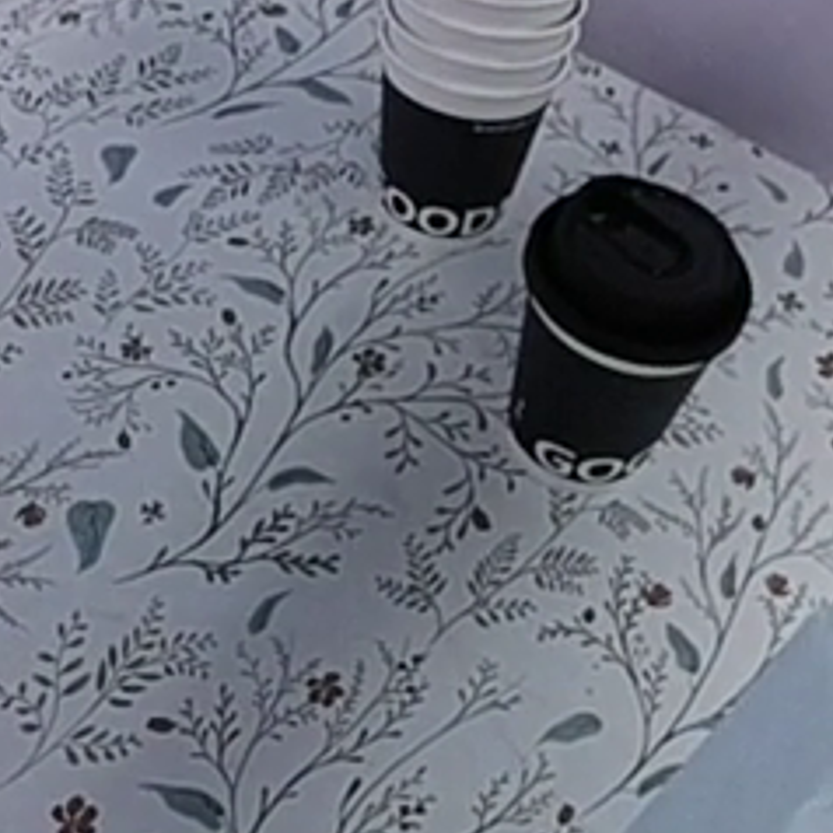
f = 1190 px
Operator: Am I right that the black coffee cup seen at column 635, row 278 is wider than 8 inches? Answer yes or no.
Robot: No
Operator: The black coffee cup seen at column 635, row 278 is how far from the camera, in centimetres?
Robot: 42.9 centimetres
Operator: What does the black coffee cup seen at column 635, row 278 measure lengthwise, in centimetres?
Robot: 12.0 centimetres
